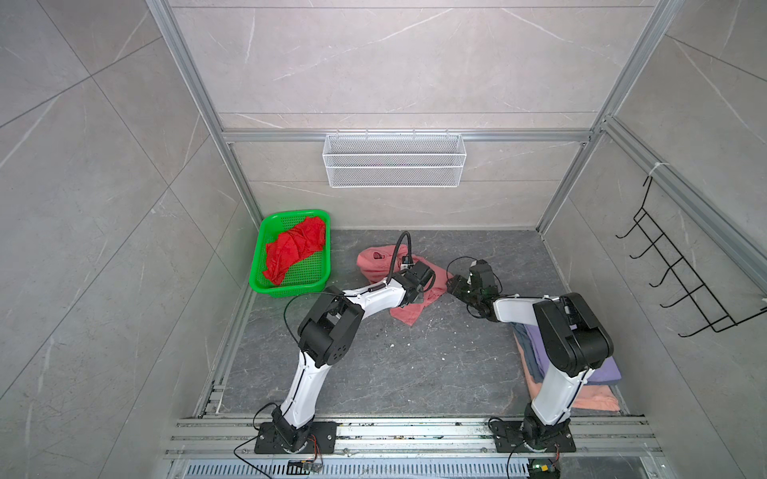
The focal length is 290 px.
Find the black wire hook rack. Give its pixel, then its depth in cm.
(677, 265), 69.6 cm
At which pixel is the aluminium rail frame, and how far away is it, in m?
(404, 441), 0.753 m
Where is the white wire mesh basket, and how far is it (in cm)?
(359, 163), 89.8 cm
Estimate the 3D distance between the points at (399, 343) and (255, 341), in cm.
45.2
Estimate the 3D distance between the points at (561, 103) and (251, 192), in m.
1.094
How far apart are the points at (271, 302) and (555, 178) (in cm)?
112.2
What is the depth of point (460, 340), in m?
0.925
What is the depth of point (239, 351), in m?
0.901
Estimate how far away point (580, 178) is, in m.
1.041
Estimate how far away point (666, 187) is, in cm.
68.2
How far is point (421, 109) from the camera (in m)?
0.883
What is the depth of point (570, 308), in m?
0.573
